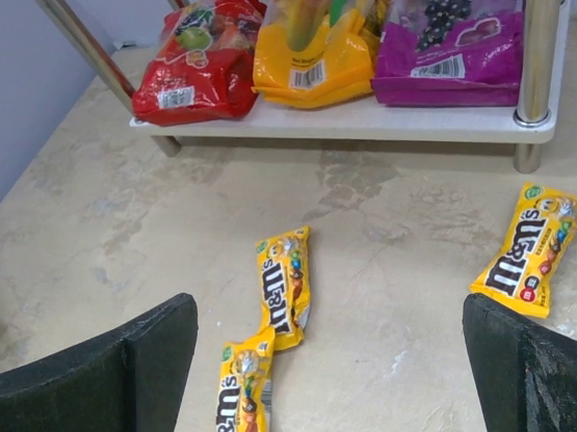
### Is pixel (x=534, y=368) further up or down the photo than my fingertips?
down

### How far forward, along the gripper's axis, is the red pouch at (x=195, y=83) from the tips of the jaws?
about 37 centimeters

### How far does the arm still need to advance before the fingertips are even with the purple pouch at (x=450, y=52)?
about 31 centimeters

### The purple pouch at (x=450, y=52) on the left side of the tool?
nope

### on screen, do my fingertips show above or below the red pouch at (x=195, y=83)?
below

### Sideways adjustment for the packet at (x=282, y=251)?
left: 5 centimeters

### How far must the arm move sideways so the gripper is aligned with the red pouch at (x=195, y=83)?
left: 15 centimeters

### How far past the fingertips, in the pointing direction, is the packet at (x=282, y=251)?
about 20 centimeters

